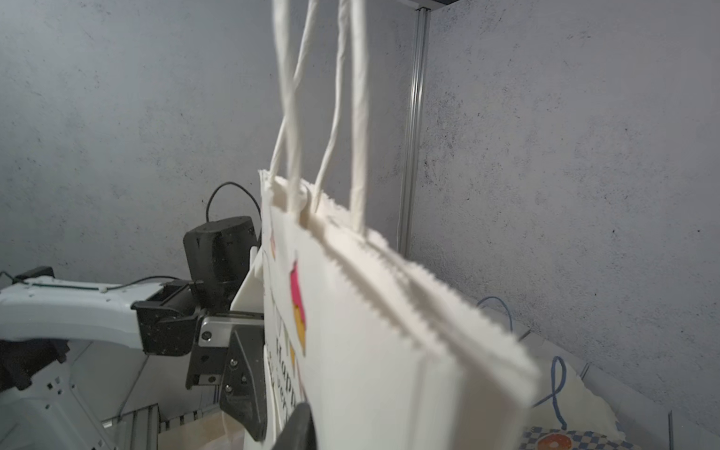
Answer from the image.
how much behind the surface at x=574, y=136 is the surface at x=439, y=237 Answer: About 31.5 centimetres.
please estimate depth for the surface at x=616, y=63 Answer: About 51.2 centimetres.
Work out how far the surface at x=574, y=136 is from the surface at x=514, y=173. Answer: About 12.8 centimetres.
camera to the surface at x=709, y=188 distance pls Answer: About 44.1 centimetres.
Is the surface at x=242, y=90 out past 200 centimetres from the camera? Answer: Nope.
How far is the surface at x=709, y=188 from the surface at x=606, y=86? Answer: About 20.4 centimetres.
The surface at x=514, y=173 vs the surface at x=606, y=86: is the first one nearer the camera? Answer: Nope.
